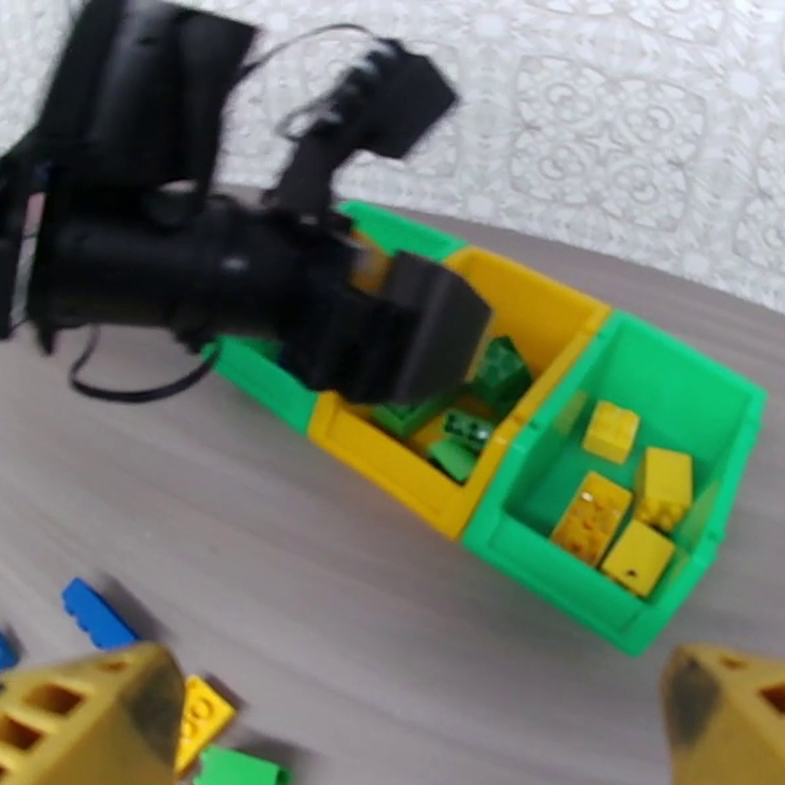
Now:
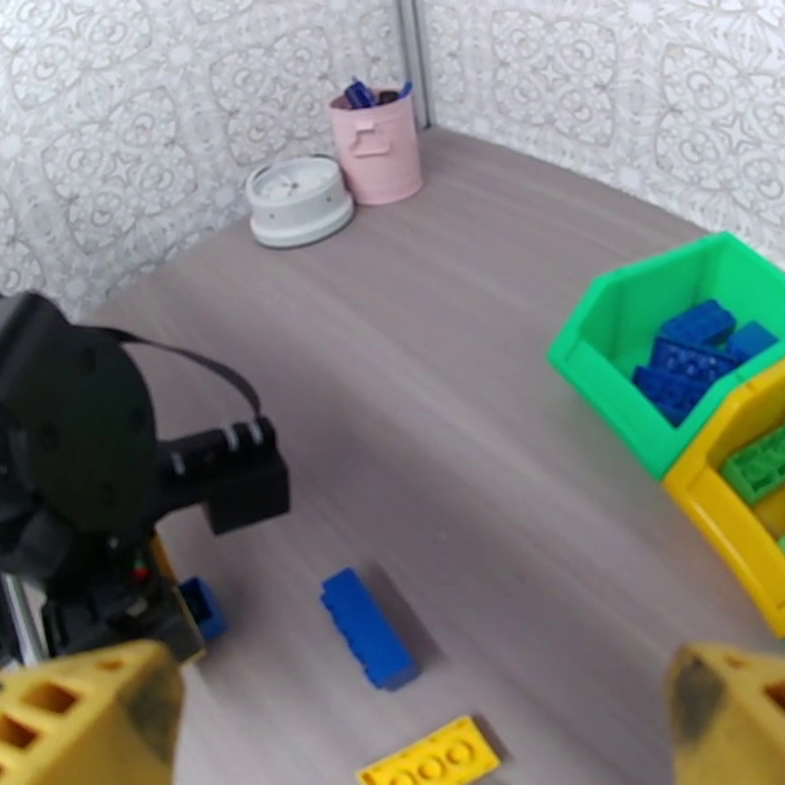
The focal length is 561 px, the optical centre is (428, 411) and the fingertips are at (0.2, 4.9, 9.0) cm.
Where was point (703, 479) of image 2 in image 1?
[338, 421]
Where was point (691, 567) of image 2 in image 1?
[362, 502]
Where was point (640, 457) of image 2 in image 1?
[287, 421]
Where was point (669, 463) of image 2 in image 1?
[307, 417]
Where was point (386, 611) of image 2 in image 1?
[118, 606]
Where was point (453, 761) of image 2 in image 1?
[198, 717]
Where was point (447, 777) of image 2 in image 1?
[198, 732]
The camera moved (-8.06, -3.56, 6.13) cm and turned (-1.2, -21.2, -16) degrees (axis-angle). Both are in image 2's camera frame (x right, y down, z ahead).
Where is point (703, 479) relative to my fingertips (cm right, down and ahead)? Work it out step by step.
Same point in image 1: (338, 421)
Lens distortion: too large to triangulate
Depth by eye: about 27.9 cm
Right of the camera: about 15.2 cm
Down from the camera: about 3.8 cm
Offset = (right, down, depth) - fingertips = (15.2, 3.8, 27.9) - (0.2, 4.9, 9.0) = (15.0, -1.1, 18.9) cm
Between the fingers? no
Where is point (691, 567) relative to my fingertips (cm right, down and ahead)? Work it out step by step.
Same point in image 1: (362, 502)
Lens distortion: too large to triangulate
Depth by eye: about 29.1 cm
Right of the camera: about 15.5 cm
Down from the camera: about 9.2 cm
Offset = (right, down, depth) - fingertips = (15.5, 9.2, 29.1) - (0.2, 4.9, 9.0) = (15.3, 4.3, 20.1) cm
Between the fingers? no
